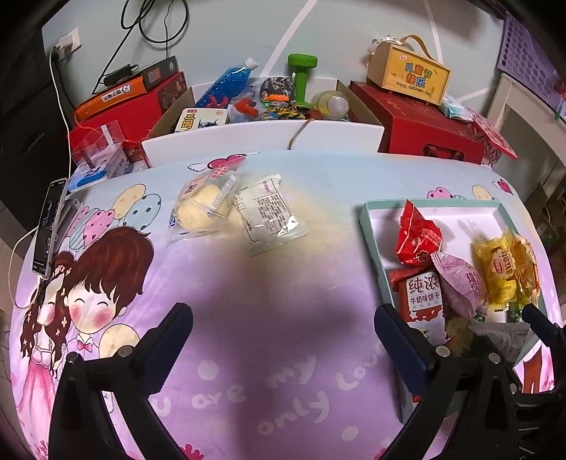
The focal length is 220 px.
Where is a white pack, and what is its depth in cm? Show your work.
Location: (270, 216)
Endpoints: (244, 226), (287, 205)
Apparent span = √((287 − 244)² + (226 − 205)²) = 48 px
Physical span ≈ 4.9 cm
Distance from the camera = focal length × physical span ÷ apparent span = 220 × 4.9 ÷ 48 = 22.5 cm
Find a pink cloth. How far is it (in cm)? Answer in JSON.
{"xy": [247, 354], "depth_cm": 16.3}
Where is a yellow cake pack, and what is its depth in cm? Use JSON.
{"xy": [203, 209], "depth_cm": 19.9}
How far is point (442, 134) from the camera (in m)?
0.333
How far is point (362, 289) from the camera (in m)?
0.193
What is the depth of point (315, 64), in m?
0.390
